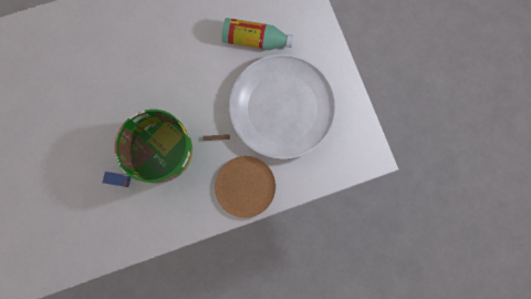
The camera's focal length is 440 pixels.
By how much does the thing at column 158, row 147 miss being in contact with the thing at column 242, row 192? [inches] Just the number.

2.7

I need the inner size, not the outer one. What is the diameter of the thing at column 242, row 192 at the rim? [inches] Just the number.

5.3

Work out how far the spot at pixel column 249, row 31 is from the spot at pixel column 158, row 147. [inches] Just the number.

13.3

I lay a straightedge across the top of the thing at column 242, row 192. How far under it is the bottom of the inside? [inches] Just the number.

0.3

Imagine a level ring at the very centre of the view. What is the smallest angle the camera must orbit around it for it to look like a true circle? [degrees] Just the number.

8

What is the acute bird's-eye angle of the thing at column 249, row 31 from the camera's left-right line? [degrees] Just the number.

10

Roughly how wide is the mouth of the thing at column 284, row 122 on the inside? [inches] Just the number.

9.3

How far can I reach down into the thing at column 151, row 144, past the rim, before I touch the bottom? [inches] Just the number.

3.5

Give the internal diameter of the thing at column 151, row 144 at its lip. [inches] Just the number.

5.7

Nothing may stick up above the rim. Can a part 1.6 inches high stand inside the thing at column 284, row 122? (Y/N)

N.

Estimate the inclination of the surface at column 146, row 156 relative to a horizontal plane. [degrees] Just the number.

0

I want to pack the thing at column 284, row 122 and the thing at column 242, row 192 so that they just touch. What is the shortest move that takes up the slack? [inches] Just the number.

0.7

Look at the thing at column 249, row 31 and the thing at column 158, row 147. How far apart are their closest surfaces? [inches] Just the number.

8.4

